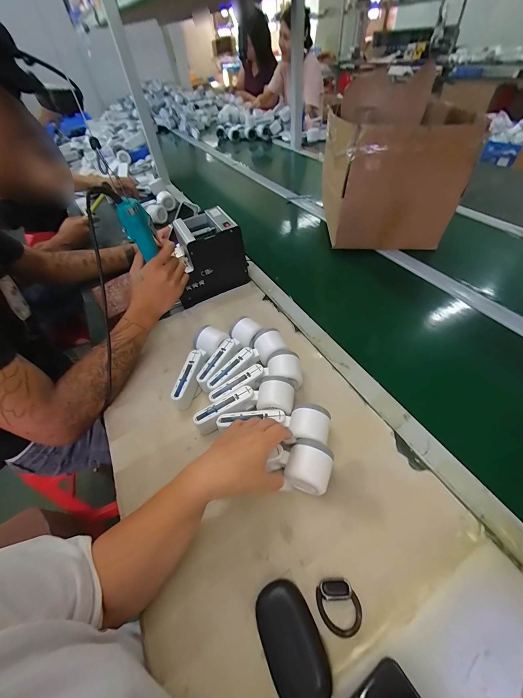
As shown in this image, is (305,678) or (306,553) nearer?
(305,678)

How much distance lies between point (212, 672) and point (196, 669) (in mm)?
18

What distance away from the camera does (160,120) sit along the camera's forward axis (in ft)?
5.741

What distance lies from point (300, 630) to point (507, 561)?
0.244 metres

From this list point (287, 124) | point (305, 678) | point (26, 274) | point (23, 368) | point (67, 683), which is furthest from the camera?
point (287, 124)

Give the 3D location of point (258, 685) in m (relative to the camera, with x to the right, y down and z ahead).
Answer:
(-0.003, 0.332, 0.269)

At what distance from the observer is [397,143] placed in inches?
21.69

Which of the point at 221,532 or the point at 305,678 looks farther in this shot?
the point at 221,532

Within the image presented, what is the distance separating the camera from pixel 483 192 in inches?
37.22

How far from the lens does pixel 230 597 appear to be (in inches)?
12.39

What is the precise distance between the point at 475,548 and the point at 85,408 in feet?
1.886

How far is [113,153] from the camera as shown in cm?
131.5

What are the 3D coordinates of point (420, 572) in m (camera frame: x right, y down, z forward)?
(0.180, 0.254, 0.310)

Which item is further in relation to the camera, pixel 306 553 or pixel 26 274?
pixel 26 274

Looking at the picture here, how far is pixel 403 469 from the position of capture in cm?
38.4

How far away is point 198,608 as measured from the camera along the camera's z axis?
1.015 feet

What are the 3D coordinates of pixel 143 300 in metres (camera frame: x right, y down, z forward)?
(-0.232, -0.096, 0.536)

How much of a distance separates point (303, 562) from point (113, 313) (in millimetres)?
589

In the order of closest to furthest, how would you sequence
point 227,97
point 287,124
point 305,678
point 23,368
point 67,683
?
point 67,683 < point 305,678 < point 23,368 < point 287,124 < point 227,97

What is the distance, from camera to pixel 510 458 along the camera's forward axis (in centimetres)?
62.7

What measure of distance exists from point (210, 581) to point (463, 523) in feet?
1.037

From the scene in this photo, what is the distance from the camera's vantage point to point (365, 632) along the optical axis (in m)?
0.284

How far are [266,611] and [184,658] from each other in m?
0.099
